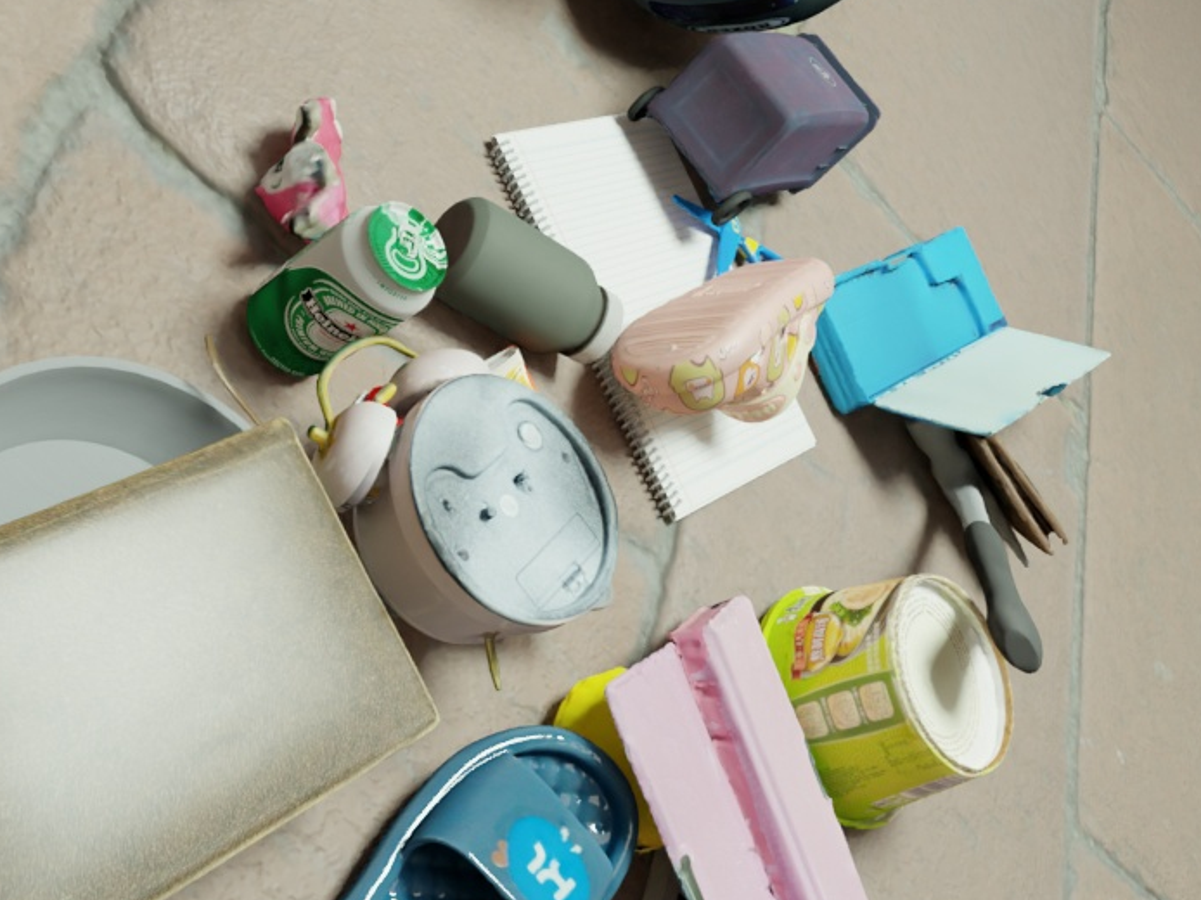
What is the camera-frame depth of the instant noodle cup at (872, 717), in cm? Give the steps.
Edges: (791, 590), (883, 823)
Actual span across the view ≈ 14.6 cm
Apparent span = sqrt((883 - 791)^2 + (823 - 590)^2) = 251 px
Focal length ≈ 1590 px
Depth = focal length * actual span / apparent span = 1590 * 14.6 / 251 = 92.5 cm
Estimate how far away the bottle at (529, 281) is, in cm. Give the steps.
Edges: (436, 223), (621, 329)
Actual span across the view ≈ 11.5 cm
Apparent span = sqrt((621 - 436)^2 + (329 - 223)^2) = 213 px
Depth = focal length * actual span / apparent span = 1590 * 11.5 / 213 = 85.8 cm
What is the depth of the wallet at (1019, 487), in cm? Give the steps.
Edges: (967, 433), (1051, 554)
Actual span across the view ≈ 10.4 cm
Apparent span = sqrt((1051 - 967)^2 + (554 - 433)^2) = 147 px
Depth = focal length * actual span / apparent span = 1590 * 10.4 / 147 = 112.5 cm
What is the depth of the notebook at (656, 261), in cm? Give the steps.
Edges: (561, 122), (741, 487)
Actual span across the view ≈ 25.0 cm
Apparent span = sqrt((741 - 561)^2 + (487 - 122)^2) = 407 px
Depth = focal length * actual span / apparent span = 1590 * 25.0 / 407 = 97.7 cm
